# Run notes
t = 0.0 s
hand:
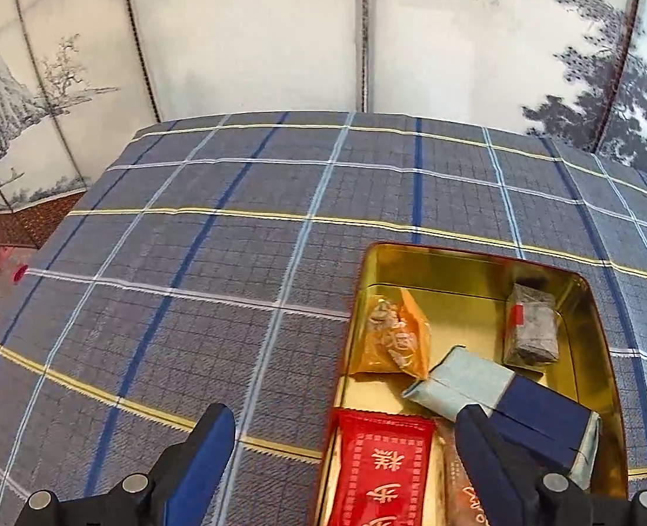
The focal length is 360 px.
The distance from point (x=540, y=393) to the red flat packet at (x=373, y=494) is 4.6 inches.
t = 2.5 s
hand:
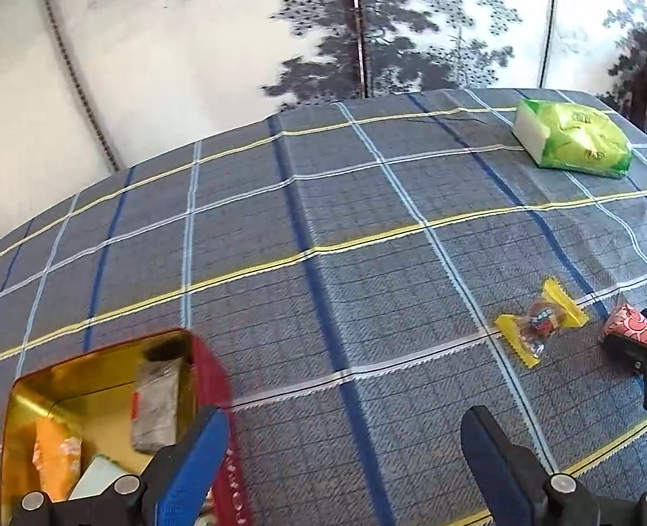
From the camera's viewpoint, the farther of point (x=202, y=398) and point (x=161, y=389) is point (x=161, y=389).
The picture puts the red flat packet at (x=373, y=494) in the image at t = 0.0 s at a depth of 6.5 inches.
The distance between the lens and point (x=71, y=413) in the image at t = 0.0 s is 8.7 inches.
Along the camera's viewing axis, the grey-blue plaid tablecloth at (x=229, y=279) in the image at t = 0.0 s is 12.0 inches out.
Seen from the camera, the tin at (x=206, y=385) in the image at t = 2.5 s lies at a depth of 7.1 inches.
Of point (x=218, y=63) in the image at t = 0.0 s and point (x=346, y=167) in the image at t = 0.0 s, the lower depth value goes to point (x=346, y=167) in the image at t = 0.0 s.
